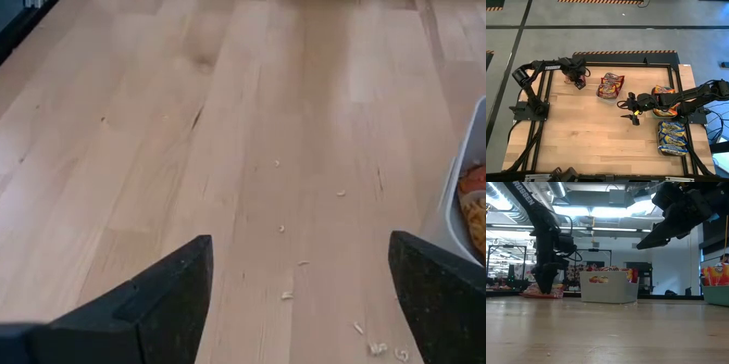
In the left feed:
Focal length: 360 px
Prompt: what's the forward distance to the white tray at (473, 163) from the fingertips along the gripper's axis
Answer in cm. Tell me briefly.
Response: Close to 16 centimeters.

Prompt: Work out how far left or right the white tray at (473, 163) is from the claw. Answer in cm. Tell me briefly.
Response: For the white tray at (473, 163): 14 centimeters to the right.

